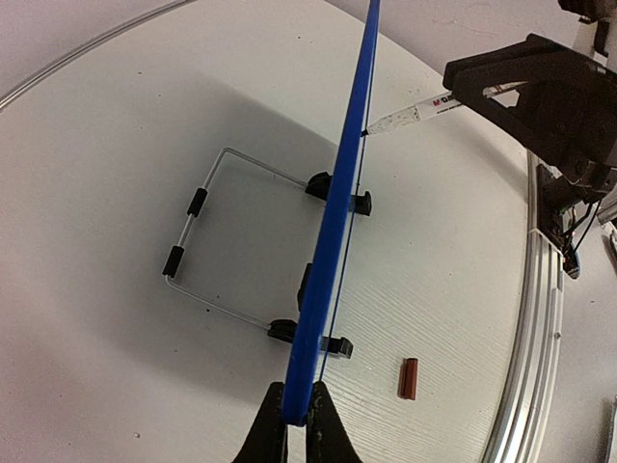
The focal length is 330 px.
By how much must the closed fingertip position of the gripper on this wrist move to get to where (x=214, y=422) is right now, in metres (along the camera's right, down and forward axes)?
(-0.069, 0.105, 0.130)

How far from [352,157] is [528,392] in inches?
16.68

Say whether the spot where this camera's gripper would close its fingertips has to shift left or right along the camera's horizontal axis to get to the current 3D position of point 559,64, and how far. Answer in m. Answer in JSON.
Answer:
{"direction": "right", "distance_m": 0.132}

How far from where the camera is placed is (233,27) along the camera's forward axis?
46.4 cm

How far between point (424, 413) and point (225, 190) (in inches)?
11.94

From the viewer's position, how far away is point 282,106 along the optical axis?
40.4cm

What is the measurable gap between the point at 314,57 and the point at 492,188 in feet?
1.186

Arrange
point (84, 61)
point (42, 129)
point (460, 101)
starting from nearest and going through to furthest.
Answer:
point (460, 101), point (42, 129), point (84, 61)

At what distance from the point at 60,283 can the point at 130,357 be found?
0.092 metres

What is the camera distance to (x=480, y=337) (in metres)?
0.339

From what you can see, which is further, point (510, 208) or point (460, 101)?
point (510, 208)

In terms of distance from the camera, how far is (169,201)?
299mm

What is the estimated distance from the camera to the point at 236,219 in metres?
0.313

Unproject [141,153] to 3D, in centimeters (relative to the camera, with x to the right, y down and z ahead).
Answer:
(-16.7, -7.5, 31.2)

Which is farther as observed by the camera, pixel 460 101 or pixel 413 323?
pixel 413 323

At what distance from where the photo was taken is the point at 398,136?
450 millimetres

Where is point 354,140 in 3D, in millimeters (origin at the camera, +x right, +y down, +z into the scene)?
(17, -26, 97)

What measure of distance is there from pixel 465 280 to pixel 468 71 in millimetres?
298

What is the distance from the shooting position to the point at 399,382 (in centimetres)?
28.5

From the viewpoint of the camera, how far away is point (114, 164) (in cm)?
29.7

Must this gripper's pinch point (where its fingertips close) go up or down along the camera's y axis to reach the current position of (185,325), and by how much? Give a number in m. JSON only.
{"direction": "down", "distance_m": 0.031}

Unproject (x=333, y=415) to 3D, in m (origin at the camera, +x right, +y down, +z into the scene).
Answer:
(0.008, 0.047, 0.072)

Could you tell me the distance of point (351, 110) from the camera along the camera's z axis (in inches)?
4.14

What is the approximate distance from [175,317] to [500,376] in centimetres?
37.3

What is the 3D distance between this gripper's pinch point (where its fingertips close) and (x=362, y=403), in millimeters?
211

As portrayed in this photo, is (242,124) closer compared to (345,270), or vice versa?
(345,270)

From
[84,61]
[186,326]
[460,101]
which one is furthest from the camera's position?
[84,61]
